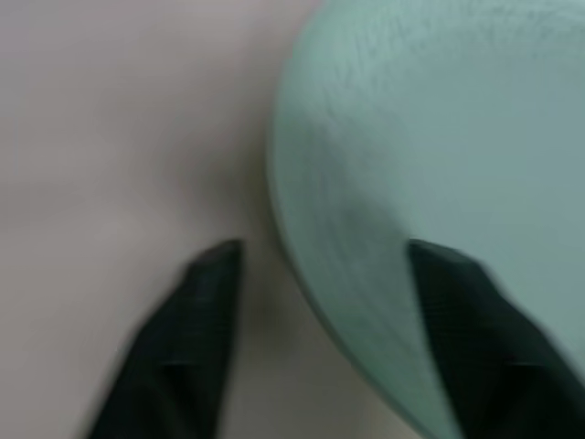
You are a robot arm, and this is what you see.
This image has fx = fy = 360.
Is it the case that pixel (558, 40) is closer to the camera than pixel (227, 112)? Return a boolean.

False

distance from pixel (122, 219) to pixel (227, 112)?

46 mm

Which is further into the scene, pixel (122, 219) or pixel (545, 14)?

Pixel (545, 14)

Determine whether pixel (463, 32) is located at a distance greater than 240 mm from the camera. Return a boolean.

False

